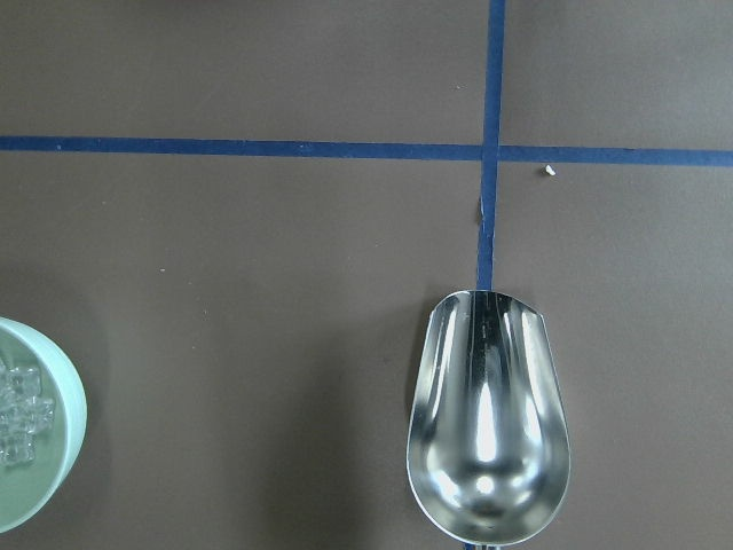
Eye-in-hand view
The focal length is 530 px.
Q: What's the camera's distance to the surface at (590, 264)?
(A) 34.2 centimeters (B) 54.5 centimeters (C) 21.5 centimeters
A: A
Q: Find the depth of the empty metal scoop @ (490, 435).
(A) 15.9 centimeters (B) 32.5 centimeters
A: B
Q: Report the depth value at the surface at (518, 312).
(A) 33.5 centimeters (B) 19.0 centimeters
A: A
Q: distance from camera to the surface at (21, 128)?
(A) 35.6 centimeters (B) 21.6 centimeters
A: A
Q: Please report the distance between the lens and the surface at (684, 52).
(A) 33.3 centimeters (B) 71.9 centimeters (C) 155.3 centimeters
A: A
